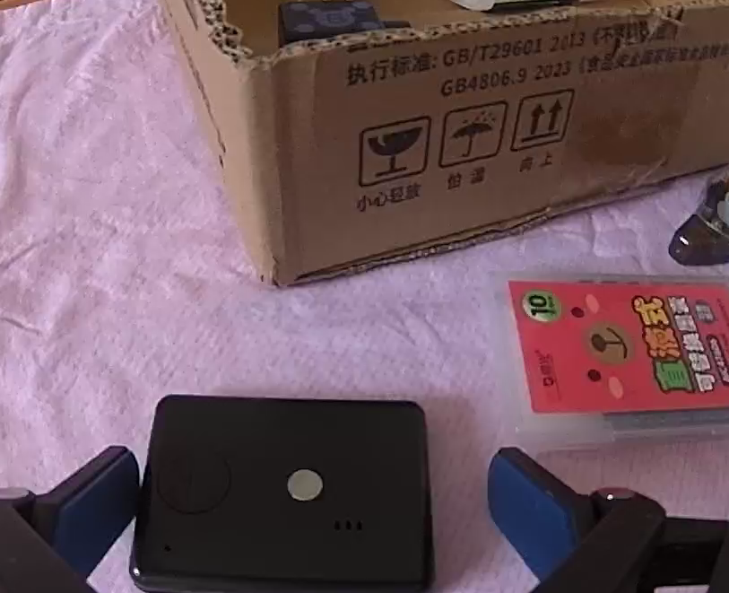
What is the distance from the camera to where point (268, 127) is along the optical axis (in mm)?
150

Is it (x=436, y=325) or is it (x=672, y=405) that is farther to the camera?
(x=436, y=325)

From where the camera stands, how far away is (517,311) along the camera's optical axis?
18.3 centimetres

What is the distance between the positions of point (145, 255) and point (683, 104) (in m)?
0.187

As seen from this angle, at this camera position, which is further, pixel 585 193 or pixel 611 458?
pixel 585 193

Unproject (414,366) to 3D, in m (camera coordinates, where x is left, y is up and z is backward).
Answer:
(-0.014, -0.019, -0.182)

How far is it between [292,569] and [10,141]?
0.209 meters

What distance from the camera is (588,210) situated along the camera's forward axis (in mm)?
229

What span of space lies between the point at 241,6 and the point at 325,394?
21.7 cm

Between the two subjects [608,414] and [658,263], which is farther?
[658,263]

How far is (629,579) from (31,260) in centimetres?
19.5

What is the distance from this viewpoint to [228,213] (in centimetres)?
21.9

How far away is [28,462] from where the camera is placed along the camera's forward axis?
0.154 m

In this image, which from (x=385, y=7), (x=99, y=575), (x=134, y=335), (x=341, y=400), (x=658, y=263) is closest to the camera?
(x=99, y=575)

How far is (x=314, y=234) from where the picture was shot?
18.2cm

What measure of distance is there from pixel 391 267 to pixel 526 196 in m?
0.049

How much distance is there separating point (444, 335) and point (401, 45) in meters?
0.082

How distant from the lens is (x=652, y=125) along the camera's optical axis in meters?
0.206

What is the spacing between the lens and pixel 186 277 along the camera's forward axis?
199mm

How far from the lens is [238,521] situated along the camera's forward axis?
0.458 feet

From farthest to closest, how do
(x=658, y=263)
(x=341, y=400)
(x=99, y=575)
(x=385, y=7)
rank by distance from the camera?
1. (x=385, y=7)
2. (x=658, y=263)
3. (x=341, y=400)
4. (x=99, y=575)

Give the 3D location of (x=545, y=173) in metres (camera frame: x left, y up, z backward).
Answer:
(-0.057, 0.038, -0.202)

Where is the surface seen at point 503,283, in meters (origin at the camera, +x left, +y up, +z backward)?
(-0.043, 0.004, -0.204)
